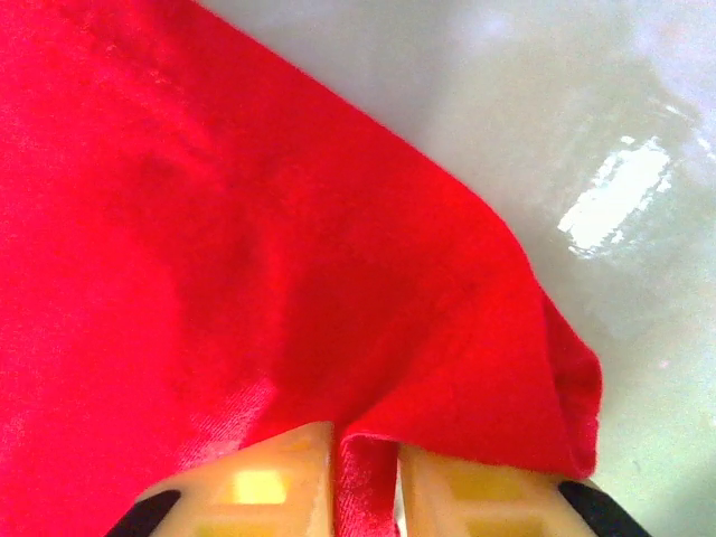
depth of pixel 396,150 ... 3 inches
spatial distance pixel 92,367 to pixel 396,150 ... 3 inches
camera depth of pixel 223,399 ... 4 inches
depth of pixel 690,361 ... 3 inches
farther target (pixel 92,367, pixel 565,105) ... Pixel 92,367
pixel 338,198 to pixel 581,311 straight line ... 2 inches
